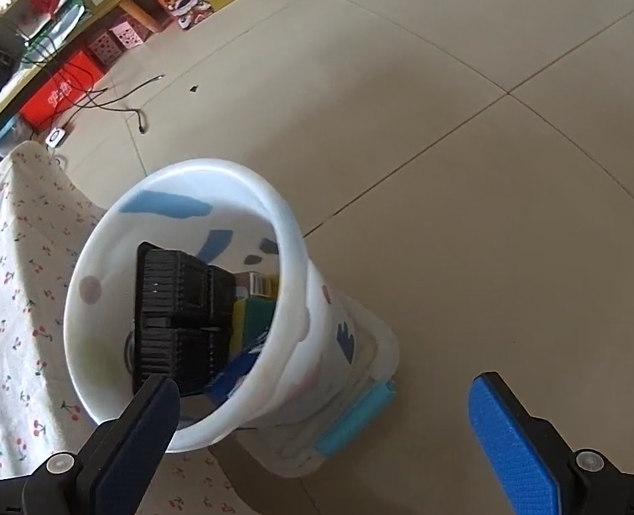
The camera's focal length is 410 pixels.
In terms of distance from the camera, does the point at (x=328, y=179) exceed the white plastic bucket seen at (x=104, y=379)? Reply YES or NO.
YES

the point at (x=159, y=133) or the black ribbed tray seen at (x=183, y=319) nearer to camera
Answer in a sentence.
Comparing the point at (x=159, y=133) with the black ribbed tray seen at (x=183, y=319), the nearer to the camera is the black ribbed tray seen at (x=183, y=319).

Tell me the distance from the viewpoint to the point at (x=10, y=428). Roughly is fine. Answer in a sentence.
Measured from the camera, the point at (x=10, y=428) is 220 millimeters away.

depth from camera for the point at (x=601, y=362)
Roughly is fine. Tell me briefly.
The depth of the point at (x=601, y=362) is 390 millimeters.

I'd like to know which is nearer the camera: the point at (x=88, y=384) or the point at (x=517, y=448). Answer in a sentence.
Of the point at (x=88, y=384) and the point at (x=517, y=448), the one in front from the camera's view is the point at (x=517, y=448).

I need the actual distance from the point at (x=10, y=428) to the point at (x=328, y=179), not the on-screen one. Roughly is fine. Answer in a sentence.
Going straight from the point at (x=10, y=428) to the point at (x=328, y=179) covers 518 millimeters.

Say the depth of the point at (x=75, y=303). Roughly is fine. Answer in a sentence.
From the lens, the point at (x=75, y=303) is about 260 millimeters away.

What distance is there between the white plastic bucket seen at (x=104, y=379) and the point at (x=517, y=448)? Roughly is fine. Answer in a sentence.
The direct distance between the white plastic bucket seen at (x=104, y=379) and the point at (x=517, y=448) works out to 262 millimeters.

